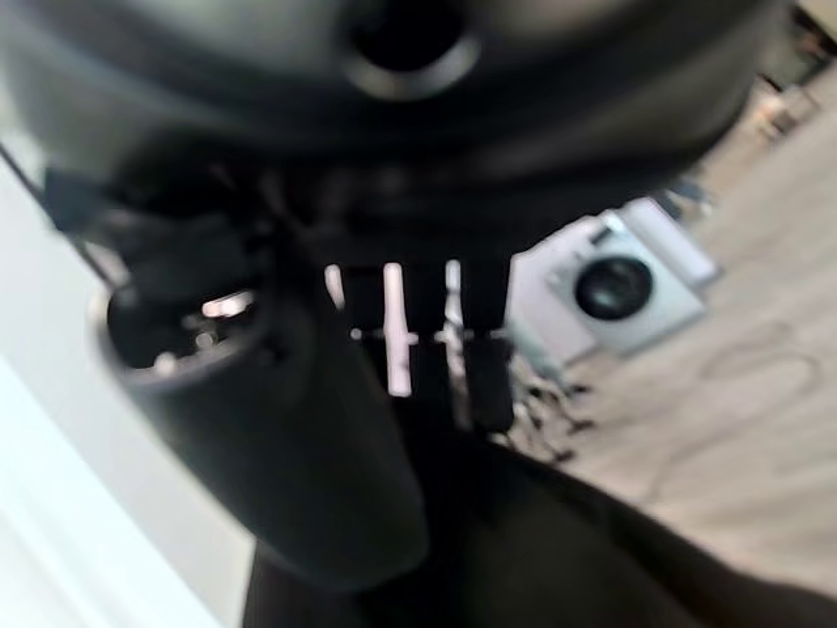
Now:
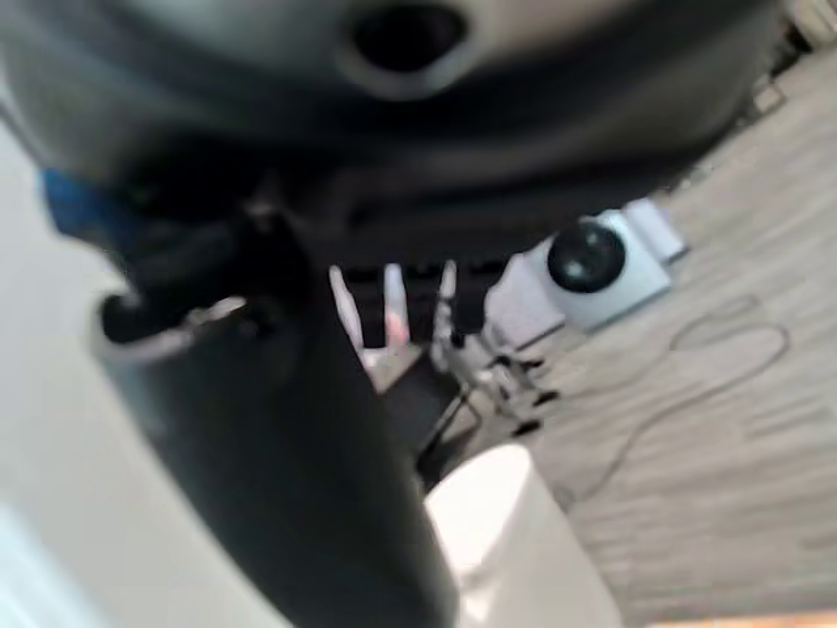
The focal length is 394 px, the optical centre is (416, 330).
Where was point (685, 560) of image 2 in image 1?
hidden
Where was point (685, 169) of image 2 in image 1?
on the gripper
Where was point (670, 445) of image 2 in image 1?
[701, 479]
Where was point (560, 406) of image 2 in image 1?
[594, 435]
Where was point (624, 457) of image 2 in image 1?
[657, 488]
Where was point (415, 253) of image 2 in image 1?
on the gripper
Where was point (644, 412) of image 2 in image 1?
[676, 444]
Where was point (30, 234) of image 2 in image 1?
hidden
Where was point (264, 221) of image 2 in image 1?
on the gripper
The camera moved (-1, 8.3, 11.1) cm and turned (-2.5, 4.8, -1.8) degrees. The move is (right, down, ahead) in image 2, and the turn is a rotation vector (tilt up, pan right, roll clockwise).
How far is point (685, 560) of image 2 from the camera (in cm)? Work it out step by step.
Match in image 1: hidden, so can't triangulate
Depth ≈ 91.1 cm
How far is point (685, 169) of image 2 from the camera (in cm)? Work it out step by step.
Match in image 1: it moves with the camera, so can't triangulate
Depth ≈ 6.0 cm
